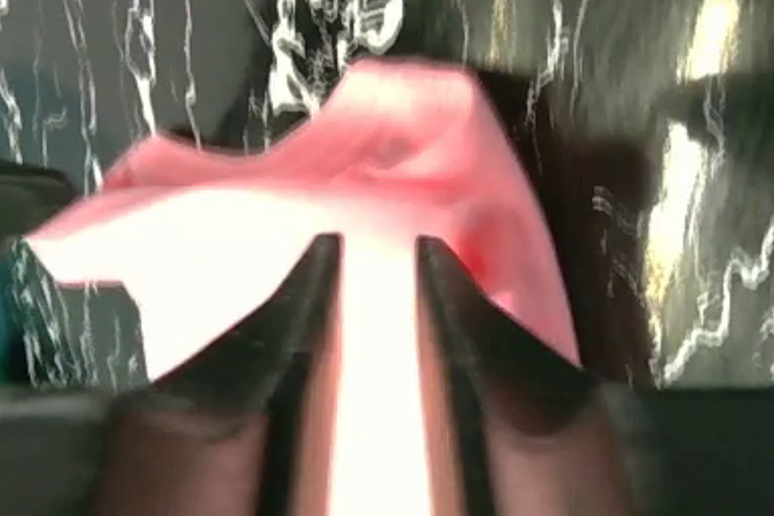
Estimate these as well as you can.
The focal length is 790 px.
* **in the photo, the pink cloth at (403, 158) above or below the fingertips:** above
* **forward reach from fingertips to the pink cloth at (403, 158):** 5.2 centimeters
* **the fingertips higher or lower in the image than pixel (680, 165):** lower
